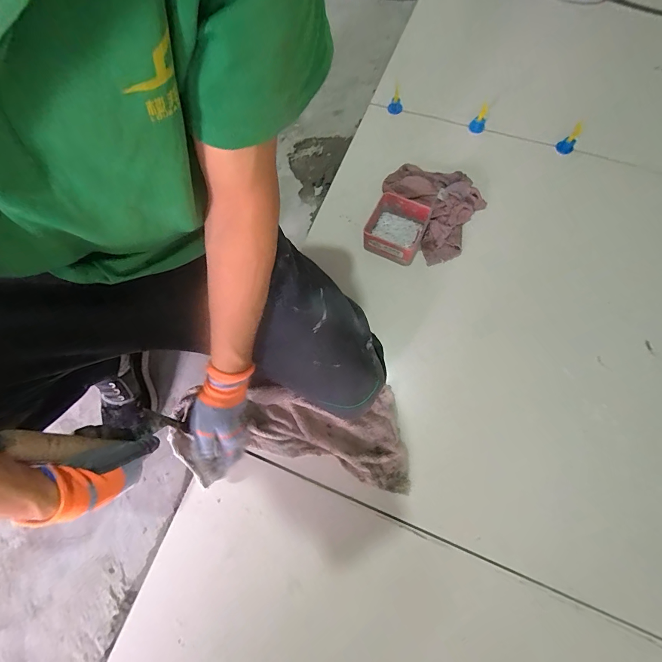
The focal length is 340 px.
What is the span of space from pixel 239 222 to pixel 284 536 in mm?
469

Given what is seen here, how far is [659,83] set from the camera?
735 mm

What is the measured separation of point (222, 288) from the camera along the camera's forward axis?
37.8 cm

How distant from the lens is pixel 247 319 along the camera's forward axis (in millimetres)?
389

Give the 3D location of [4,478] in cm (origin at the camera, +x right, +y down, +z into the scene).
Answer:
(-26.7, 12.1, 27.6)

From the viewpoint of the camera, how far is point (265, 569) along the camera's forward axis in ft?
1.685

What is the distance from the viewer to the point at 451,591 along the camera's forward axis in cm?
49.3

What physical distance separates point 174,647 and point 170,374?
42.2 cm

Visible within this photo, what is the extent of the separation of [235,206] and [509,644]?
68.1cm

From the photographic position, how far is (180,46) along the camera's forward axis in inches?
7.30

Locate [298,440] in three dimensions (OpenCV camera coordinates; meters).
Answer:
(-0.053, 0.179, 0.551)

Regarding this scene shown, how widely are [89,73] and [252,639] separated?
0.663 m

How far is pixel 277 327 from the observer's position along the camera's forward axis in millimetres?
434

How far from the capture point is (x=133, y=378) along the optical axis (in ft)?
1.951

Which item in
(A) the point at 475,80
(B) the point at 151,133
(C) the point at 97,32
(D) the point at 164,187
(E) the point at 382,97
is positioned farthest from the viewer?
(A) the point at 475,80

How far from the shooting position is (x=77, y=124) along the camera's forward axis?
0.615 ft

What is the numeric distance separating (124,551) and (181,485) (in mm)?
139

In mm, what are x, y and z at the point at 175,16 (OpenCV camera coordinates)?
(-79, -161, 172)

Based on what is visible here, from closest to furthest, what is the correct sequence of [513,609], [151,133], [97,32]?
[97,32] < [151,133] < [513,609]

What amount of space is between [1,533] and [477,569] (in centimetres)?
80.1

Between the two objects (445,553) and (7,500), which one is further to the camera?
(445,553)

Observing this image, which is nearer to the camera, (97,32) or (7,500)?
(97,32)

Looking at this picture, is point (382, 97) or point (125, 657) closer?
point (125, 657)
